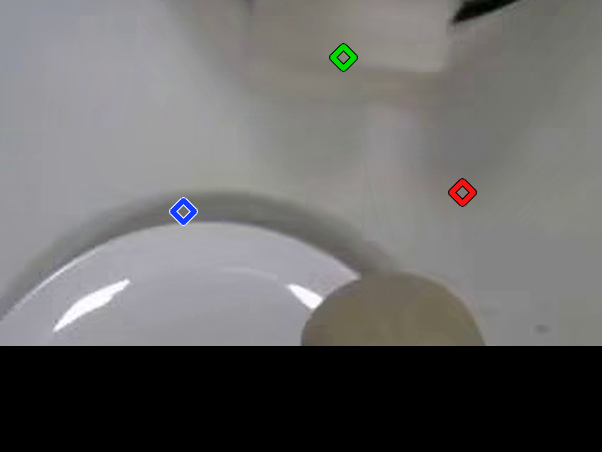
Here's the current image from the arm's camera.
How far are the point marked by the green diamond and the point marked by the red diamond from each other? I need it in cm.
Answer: 22
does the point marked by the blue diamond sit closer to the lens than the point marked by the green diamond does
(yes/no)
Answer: No
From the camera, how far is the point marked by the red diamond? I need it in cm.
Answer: 42
